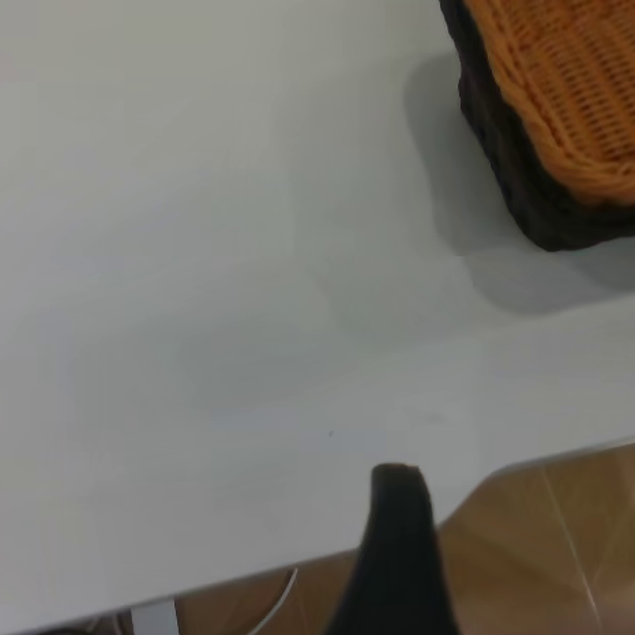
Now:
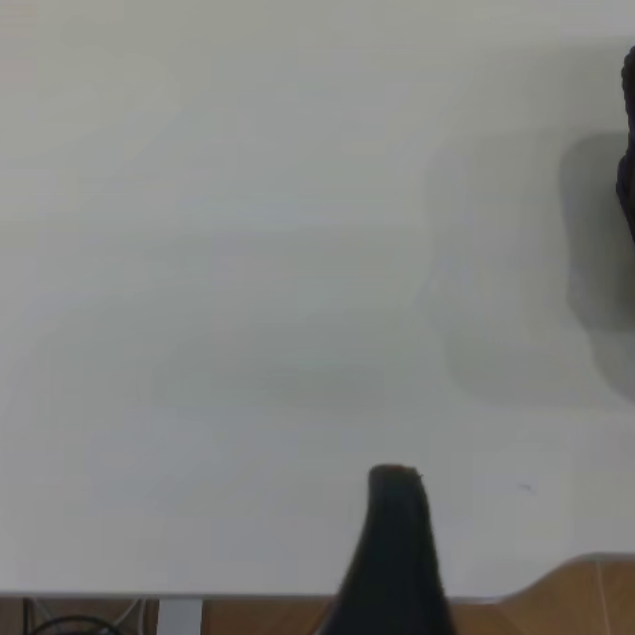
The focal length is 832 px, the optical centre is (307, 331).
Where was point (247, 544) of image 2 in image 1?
[180, 539]
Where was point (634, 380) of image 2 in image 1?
[511, 292]
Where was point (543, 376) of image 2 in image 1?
[427, 308]
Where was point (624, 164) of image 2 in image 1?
[462, 84]
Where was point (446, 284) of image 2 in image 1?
[318, 238]
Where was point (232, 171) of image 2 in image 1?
[80, 169]
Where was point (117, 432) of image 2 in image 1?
[25, 462]
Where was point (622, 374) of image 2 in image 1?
[499, 288]
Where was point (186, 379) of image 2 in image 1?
[82, 392]
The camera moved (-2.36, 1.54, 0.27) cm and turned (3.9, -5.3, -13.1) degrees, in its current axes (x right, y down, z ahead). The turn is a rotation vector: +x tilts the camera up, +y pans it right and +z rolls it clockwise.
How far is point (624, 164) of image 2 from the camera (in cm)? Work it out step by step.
Same point in image 1: (462, 84)
Lens distortion: small
Without the rotation = (462, 84) rotated by (-3.9, 5.3, 13.1) degrees = (586, 189)
Disparity in x = 586 - 624 = -38 px
Pixels from centre = 586 - 307 = 279 px
Depth = (focal length × move right - pixels from centre × move ahead) / disparity = (832 × (-2.36) - 279 × 0.27) / (-38) = (-1963.52 - 75.33) / (-38) = -2038.85 / (-38) = 53.7 cm
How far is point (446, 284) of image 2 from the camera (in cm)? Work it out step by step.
Same point in image 1: (318, 238)
Lens distortion: small
Without the rotation = (318, 238) rotated by (-3.9, 5.3, 13.1) degrees = (409, 308)
Disparity in x = 409 - 446 = -37 px
Pixels from centre = 409 - 307 = 102 px
Depth = (focal length × move right - pixels from centre × move ahead) / disparity = (832 × (-2.36) - 102 × 0.27) / (-37) = (-1963.52 - 27.54) / (-37) = -1991.06 / (-37) = 53.8 cm
